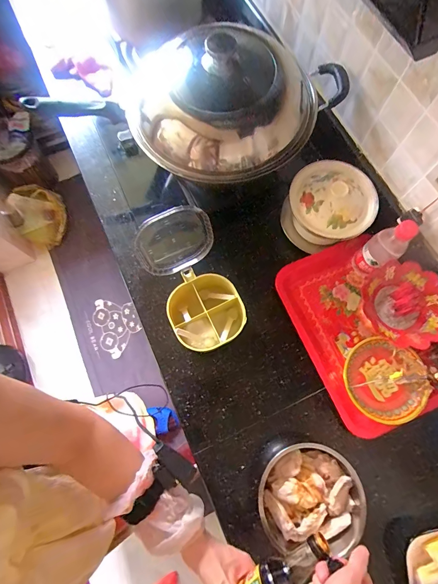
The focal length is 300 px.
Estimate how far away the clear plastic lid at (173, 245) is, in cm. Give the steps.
Edge pixels: (136, 257), (211, 225)
True span ≈ 14.6 cm
Span in the image = √((211 - 136)² + (257 - 225)²) = 82 px
Depth = focal length · true span / span in the image = 300 · 14.6 / 82 = 53.4 cm
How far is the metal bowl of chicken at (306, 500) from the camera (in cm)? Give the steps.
Edge pixels: (292, 445), (291, 554)
True span ≈ 19.2 cm
Span in the image = √((292 - 291)² + (554 - 445)²) = 109 px
Depth = focal length · true span / span in the image = 300 · 19.2 / 109 = 52.8 cm
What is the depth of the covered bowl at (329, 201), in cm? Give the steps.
Edge pixels: (281, 208), (379, 208)
True span ≈ 21.4 cm
Span in the image = 379 - 281 = 98 px
Depth = focal length · true span / span in the image = 300 · 21.4 / 98 = 65.5 cm
